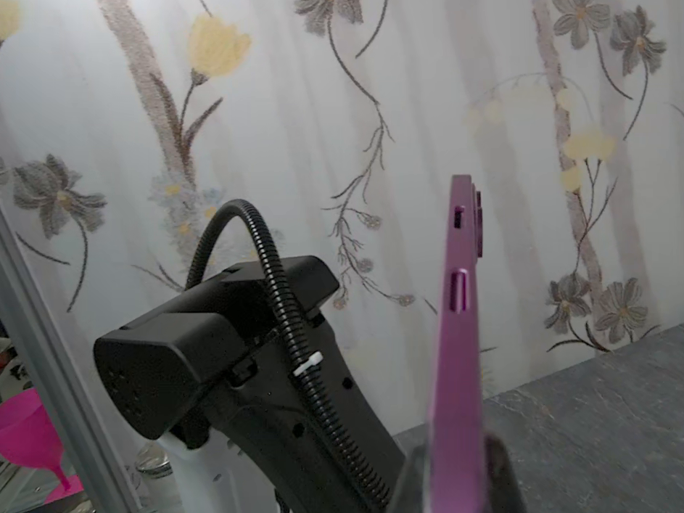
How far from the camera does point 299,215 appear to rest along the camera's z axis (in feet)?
2.398

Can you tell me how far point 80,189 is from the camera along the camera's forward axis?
708 mm

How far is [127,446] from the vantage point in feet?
2.655

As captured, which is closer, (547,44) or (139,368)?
(139,368)

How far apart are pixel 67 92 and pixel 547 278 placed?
2.328ft

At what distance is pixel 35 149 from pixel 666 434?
33.72 inches

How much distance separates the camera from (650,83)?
2.209ft

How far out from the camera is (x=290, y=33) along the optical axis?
652 mm

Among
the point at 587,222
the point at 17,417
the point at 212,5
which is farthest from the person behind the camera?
the point at 17,417

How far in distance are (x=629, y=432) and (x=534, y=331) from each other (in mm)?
221

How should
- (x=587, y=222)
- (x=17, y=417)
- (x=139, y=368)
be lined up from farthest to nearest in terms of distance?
(x=17, y=417)
(x=587, y=222)
(x=139, y=368)

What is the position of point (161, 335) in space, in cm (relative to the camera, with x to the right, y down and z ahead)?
(-8.2, 3.3, 27.0)

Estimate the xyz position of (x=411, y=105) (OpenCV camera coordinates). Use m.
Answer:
(0.103, -0.204, 0.686)

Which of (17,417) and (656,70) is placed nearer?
(656,70)

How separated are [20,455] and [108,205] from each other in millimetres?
396

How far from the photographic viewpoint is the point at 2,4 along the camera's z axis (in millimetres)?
640

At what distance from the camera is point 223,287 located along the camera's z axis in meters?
0.330

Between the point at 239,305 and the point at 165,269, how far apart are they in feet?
1.482

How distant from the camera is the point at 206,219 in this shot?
0.725m

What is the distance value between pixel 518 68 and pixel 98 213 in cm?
59.8

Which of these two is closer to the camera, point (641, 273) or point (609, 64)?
point (609, 64)

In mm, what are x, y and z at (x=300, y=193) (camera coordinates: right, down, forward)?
(-50, -87, 721)

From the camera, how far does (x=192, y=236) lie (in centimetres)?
73.2
